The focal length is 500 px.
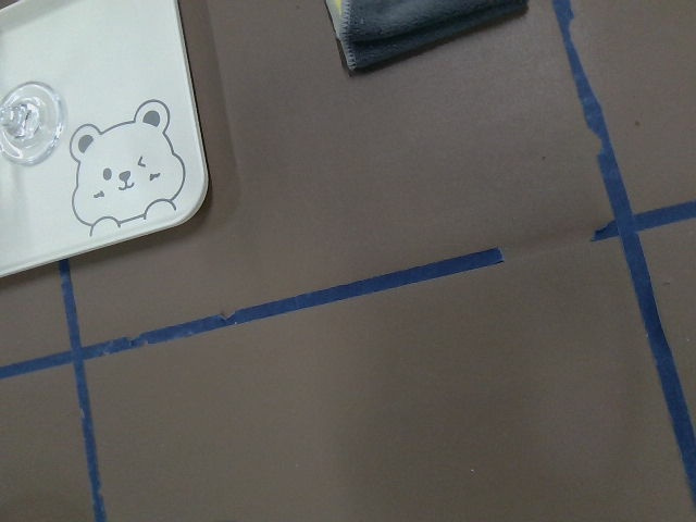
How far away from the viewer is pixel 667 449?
280 millimetres

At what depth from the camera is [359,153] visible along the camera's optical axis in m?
0.341

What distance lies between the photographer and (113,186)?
39.0cm

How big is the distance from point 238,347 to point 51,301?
168 millimetres

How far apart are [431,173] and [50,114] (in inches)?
12.44

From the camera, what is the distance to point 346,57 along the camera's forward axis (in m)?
0.342

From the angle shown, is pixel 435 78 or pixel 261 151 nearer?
pixel 435 78

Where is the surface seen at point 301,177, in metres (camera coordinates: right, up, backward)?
(-0.033, 0.057, -0.351)

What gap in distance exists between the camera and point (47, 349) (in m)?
0.397

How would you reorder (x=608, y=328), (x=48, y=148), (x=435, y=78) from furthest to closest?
(x=48, y=148) > (x=435, y=78) > (x=608, y=328)

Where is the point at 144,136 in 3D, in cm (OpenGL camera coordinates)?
(-15.8, 9.5, -38.6)

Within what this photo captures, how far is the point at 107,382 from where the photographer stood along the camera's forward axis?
38.0 cm

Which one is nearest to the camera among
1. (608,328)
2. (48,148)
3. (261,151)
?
(608,328)

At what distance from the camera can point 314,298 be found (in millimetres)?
342

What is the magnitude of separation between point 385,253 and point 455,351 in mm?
77

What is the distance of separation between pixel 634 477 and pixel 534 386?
7.2cm

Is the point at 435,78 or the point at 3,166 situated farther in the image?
the point at 3,166

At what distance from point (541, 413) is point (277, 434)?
17.0cm

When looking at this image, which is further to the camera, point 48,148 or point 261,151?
point 48,148

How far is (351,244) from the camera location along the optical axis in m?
0.338

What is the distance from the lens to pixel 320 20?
1.173ft

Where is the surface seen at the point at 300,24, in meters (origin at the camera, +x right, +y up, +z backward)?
(-0.035, 0.169, -0.361)

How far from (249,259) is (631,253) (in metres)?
0.244
